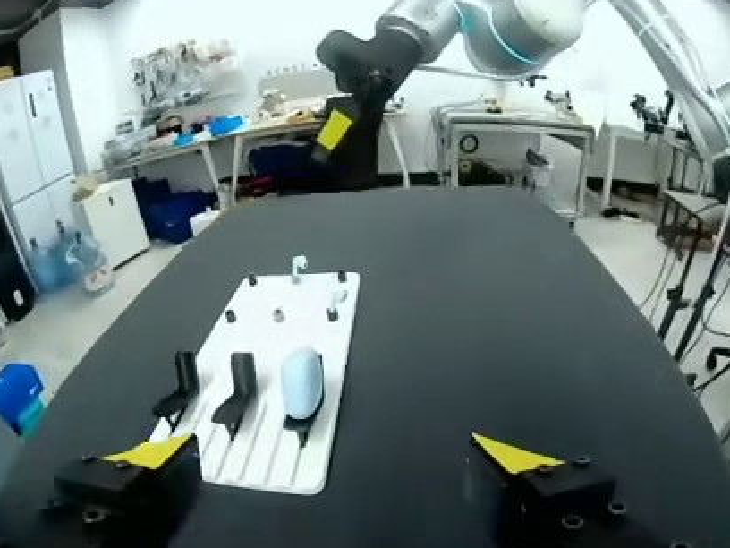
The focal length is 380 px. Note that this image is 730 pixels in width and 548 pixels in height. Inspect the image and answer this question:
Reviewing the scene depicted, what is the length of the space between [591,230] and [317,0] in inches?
108.79

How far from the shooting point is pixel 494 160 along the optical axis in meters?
2.85

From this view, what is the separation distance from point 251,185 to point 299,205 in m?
2.21

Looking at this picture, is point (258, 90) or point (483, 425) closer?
point (483, 425)

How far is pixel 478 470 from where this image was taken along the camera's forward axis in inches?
3.80

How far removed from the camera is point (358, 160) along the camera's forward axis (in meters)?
2.18

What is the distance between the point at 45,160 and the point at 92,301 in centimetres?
152.6

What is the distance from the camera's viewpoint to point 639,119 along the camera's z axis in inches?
90.68

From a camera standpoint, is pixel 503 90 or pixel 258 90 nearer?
pixel 503 90

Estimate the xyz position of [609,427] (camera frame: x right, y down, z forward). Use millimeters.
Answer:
(206, 121, 247)

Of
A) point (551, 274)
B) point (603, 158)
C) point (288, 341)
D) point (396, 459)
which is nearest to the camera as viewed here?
point (396, 459)

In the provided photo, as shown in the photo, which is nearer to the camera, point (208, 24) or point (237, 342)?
point (237, 342)

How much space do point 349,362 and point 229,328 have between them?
0.15 meters

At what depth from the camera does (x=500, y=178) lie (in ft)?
8.72

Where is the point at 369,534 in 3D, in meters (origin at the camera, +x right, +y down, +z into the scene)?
(0.006, 0.167, 0.202)

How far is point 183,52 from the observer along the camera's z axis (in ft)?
9.03

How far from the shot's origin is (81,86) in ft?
8.21

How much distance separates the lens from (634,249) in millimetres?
2074

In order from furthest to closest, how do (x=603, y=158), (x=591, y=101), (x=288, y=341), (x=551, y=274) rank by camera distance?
(x=603, y=158) > (x=591, y=101) > (x=551, y=274) > (x=288, y=341)

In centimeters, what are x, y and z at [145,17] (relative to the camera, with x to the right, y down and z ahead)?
(-205.8, -258.6, 259.7)

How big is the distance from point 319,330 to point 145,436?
0.21 meters

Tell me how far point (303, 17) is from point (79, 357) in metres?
2.98

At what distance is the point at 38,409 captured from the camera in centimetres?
85.4
